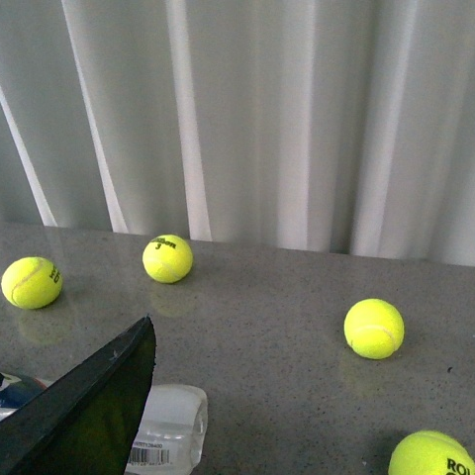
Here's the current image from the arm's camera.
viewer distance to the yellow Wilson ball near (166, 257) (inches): 21.6
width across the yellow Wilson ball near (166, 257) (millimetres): 69
